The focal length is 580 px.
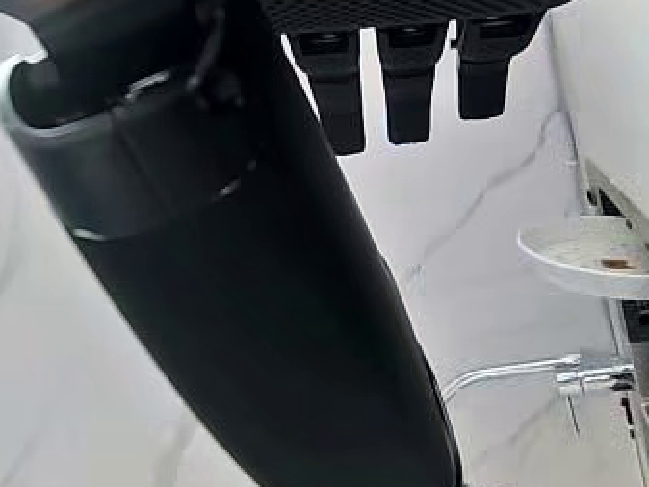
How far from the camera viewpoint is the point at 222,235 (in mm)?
68

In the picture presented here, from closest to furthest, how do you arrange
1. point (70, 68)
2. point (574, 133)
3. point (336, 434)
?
1. point (70, 68)
2. point (336, 434)
3. point (574, 133)

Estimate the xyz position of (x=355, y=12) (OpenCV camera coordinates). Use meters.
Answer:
(0.004, -0.031, 0.076)

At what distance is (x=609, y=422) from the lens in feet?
2.945

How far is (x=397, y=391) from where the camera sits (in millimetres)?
84

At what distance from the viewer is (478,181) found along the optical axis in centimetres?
85.2

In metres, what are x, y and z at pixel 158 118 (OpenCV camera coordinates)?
(-0.017, -0.013, 0.060)

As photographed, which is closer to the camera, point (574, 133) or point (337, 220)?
point (337, 220)

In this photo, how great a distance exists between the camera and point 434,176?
866 millimetres

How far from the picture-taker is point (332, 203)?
7.4 centimetres

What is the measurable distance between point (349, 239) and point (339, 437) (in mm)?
29

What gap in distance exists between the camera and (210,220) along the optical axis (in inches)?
2.63

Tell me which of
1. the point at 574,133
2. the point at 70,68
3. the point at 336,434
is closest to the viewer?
the point at 70,68

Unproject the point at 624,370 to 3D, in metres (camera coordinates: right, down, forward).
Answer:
(0.448, 0.188, 0.866)

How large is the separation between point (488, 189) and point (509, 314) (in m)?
0.199

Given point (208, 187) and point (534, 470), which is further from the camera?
point (534, 470)

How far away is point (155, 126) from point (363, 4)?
0.032 meters

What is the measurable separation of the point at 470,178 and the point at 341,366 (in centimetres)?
81.1

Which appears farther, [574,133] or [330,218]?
[574,133]

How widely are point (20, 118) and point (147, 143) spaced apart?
0.016m

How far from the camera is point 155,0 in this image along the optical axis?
0.185 ft

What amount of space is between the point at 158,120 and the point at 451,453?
0.227ft

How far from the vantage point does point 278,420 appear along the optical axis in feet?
0.264
